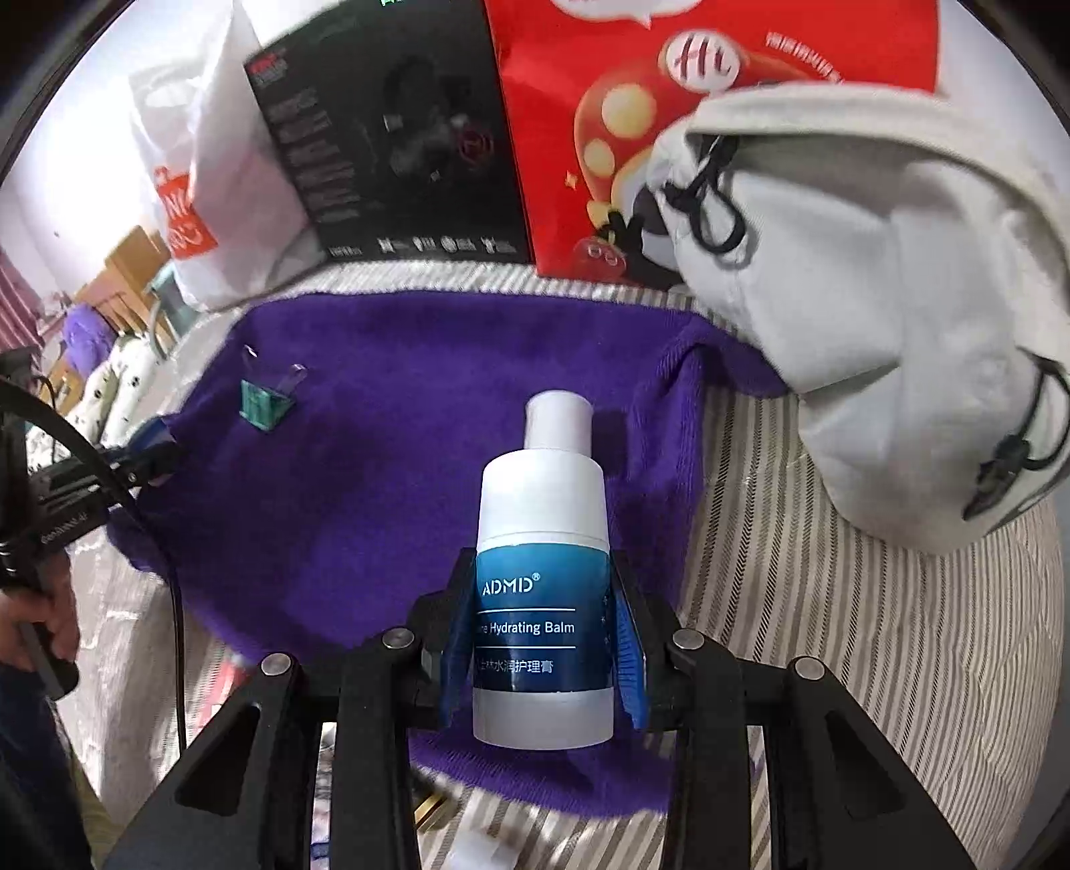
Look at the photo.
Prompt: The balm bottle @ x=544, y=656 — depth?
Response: Approximately 8.3 centimeters

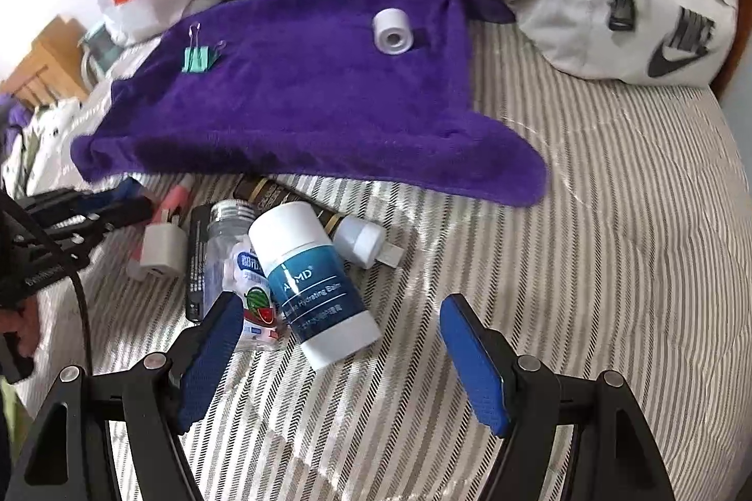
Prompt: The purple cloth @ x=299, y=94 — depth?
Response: Approximately 23.5 centimeters

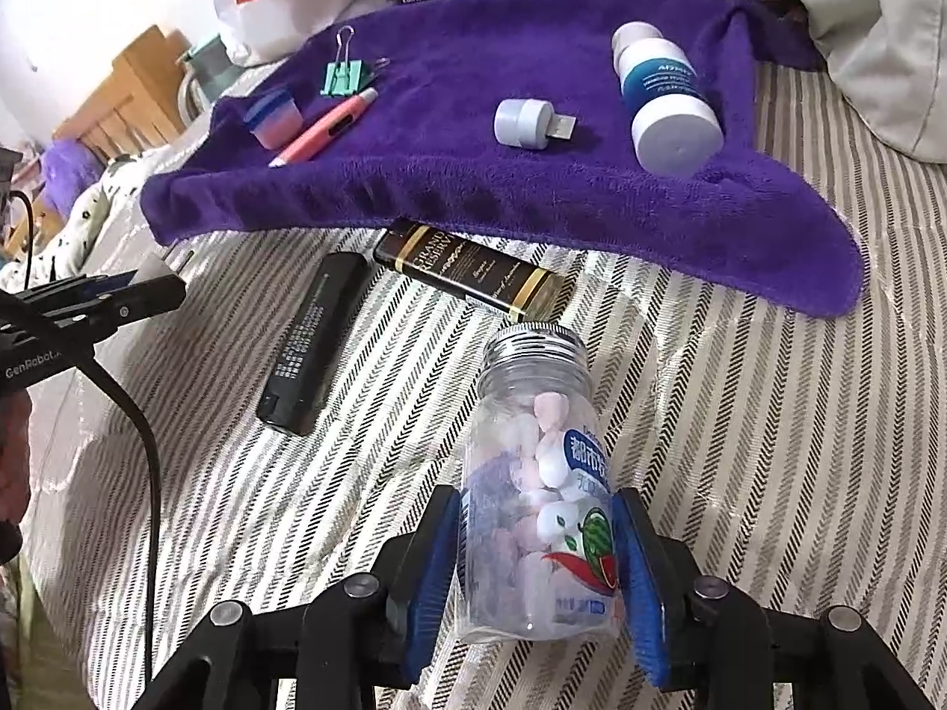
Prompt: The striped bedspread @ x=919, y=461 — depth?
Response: Approximately 11.3 centimeters

